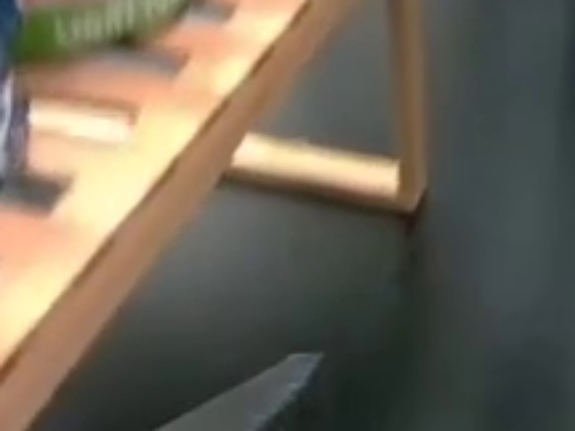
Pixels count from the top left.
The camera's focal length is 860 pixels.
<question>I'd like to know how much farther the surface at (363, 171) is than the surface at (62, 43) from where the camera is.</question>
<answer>approximately 20.4 centimetres</answer>
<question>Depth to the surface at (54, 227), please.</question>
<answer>approximately 20.8 centimetres</answer>
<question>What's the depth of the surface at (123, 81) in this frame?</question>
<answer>approximately 24.7 centimetres</answer>
